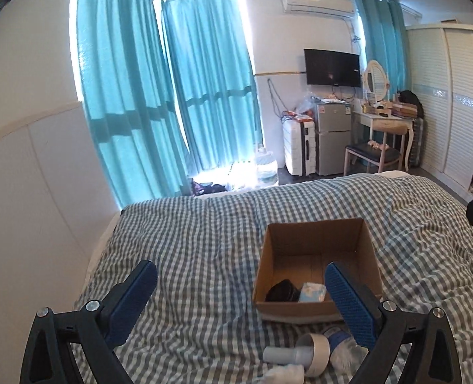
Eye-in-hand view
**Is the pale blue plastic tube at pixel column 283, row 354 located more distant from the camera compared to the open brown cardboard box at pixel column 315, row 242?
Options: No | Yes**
No

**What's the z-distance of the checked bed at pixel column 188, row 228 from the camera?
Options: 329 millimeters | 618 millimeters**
618 millimeters

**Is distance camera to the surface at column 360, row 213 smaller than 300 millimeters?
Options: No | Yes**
No

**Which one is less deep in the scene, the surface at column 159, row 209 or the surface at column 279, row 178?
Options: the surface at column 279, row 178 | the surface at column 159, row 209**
the surface at column 159, row 209

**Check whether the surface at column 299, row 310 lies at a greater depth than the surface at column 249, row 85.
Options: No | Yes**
No

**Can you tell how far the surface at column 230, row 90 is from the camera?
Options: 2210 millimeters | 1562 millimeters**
2210 millimeters

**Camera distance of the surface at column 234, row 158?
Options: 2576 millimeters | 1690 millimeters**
2576 millimeters

